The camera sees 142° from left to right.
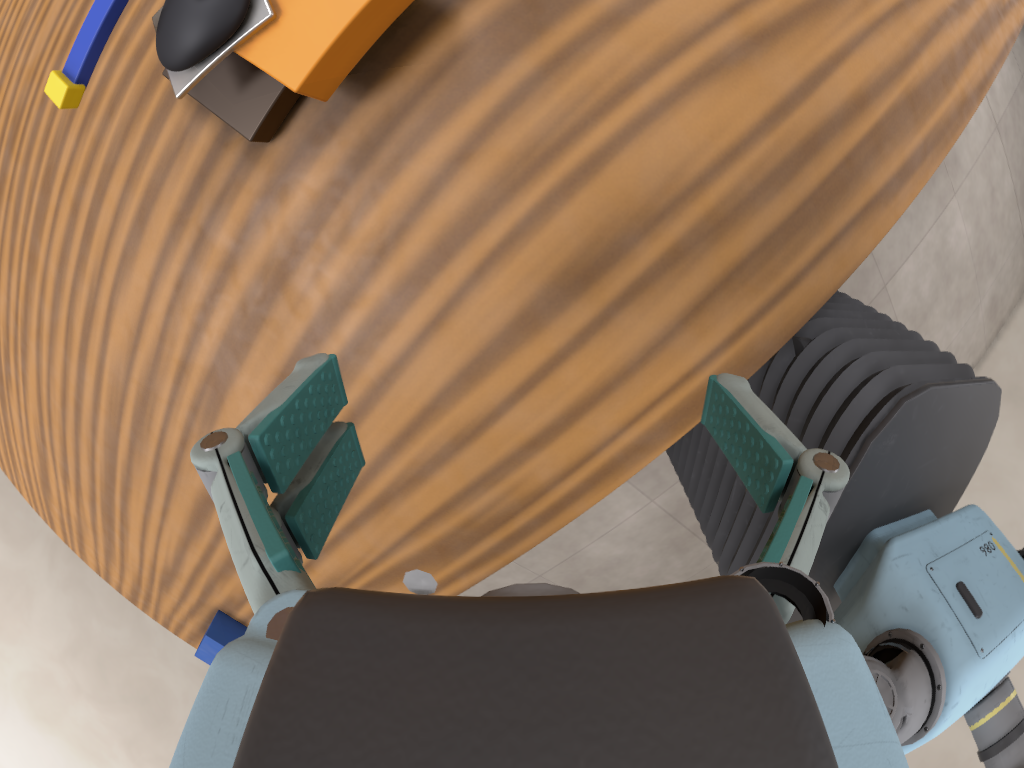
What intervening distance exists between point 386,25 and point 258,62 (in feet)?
0.24

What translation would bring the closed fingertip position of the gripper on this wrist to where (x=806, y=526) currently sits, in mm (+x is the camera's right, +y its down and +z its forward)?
(54, 22, -67)

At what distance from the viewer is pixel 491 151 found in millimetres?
228

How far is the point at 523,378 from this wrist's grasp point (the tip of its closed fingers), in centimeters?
16.9

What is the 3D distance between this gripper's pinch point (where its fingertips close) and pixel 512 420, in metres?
0.19

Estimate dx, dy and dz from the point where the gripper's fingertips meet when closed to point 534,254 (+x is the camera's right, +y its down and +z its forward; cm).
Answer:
(1.0, -9.1, 12.6)

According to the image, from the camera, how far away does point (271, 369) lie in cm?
30.0

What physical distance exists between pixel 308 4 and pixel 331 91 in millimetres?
58

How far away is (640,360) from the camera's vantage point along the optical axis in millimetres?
292

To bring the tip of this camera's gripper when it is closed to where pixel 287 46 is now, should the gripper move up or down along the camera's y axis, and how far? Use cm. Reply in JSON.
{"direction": "up", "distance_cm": 18.2}

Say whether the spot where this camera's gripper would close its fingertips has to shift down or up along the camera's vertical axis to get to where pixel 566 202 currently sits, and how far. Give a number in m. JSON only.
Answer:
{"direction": "up", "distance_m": 0.122}

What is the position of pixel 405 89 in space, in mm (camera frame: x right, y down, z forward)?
(-67, -185, 207)

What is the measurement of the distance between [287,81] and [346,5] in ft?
0.16

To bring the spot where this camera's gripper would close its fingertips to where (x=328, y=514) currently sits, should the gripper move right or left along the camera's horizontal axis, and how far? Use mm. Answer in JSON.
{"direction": "left", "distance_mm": 61}

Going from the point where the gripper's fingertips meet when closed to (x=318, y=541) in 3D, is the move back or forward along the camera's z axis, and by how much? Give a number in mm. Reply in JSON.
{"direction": "back", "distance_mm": 28}

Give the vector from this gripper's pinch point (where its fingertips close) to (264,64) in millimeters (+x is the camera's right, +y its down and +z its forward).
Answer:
(-136, -176, 11)

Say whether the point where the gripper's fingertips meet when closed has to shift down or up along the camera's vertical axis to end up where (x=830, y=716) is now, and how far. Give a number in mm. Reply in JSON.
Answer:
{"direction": "down", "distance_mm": 26}

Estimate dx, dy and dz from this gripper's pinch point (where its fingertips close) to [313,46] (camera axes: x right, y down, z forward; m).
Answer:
(-0.105, -0.178, 0.009)

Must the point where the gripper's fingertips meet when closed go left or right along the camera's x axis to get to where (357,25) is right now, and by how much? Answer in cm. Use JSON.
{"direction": "left", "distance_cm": 8.4}

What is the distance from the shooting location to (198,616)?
550 millimetres
